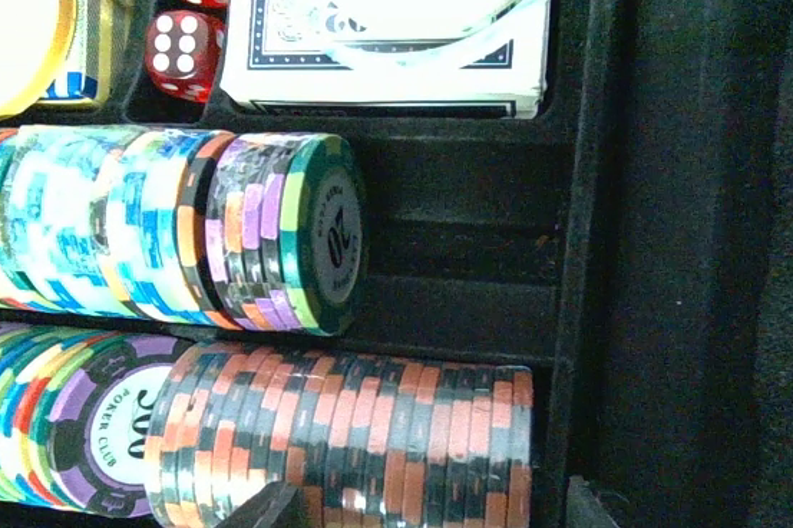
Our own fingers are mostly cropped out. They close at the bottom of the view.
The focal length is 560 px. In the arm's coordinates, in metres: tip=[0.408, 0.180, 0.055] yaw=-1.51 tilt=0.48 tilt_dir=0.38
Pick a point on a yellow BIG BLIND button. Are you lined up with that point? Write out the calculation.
Yellow BIG BLIND button: at (22, 15)
Going straight down, the gripper lands at: (435, 514)
Error right in the image ≈ -0.088 m
Error up in the image ≈ 0.097 m
Image right, in the arm's axes = (cos(yaw), sin(yaw)) = (cos(-1.51), sin(-1.51)) = (0.061, -0.998)
Image up, in the arm's axes = (-sin(yaw), cos(yaw)) = (0.998, 0.061)
Move = error right · image right + error up · image up = -0.088 · (0.061, -0.998) + 0.097 · (0.998, 0.061) = (0.091, 0.094) m
Target = tip + move = (0.408, 0.180) + (0.091, 0.094) = (0.499, 0.274) m
Length of the move = √(0.091² + 0.094²) = 0.131 m
Lined up (within 0.02 m)? 0.131 ≥ 0.02, so no
